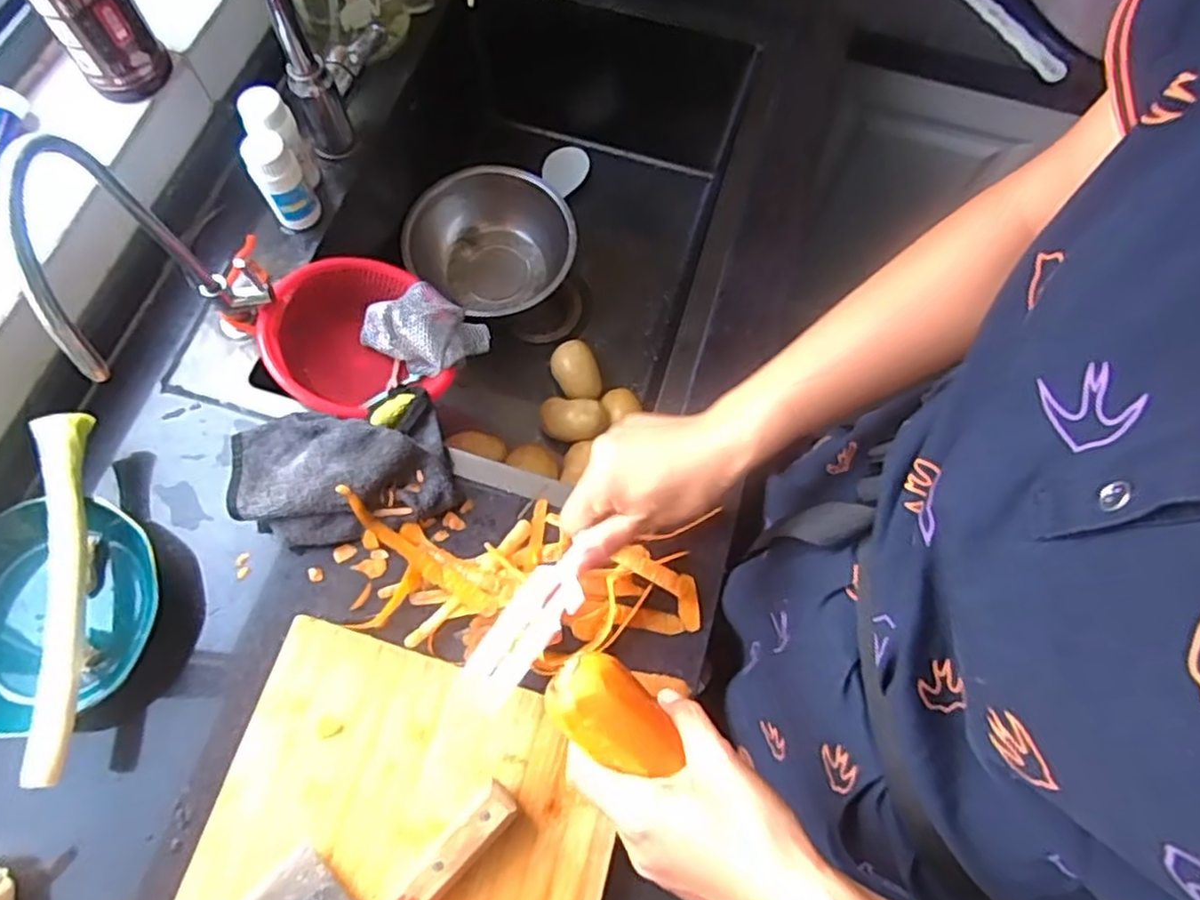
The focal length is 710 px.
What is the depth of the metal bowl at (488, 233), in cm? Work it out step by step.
Opposite edges: (401, 241), (577, 241)
True size ~ 21.8 cm
Size in pixels = 577 - 401 = 176 px
Depth = focal length * true size / size in pixels = 710 * 21.8 / 176 = 87.9 cm
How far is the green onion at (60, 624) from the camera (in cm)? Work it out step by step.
Opposite edges: (64, 414), (52, 786)
True size ~ 27.2 cm
Size in pixels = sqrt((64 - 52)**2 + (786 - 414)**2) = 372 px
Depth = focal length * true size / size in pixels = 710 * 27.2 / 372 = 51.9 cm
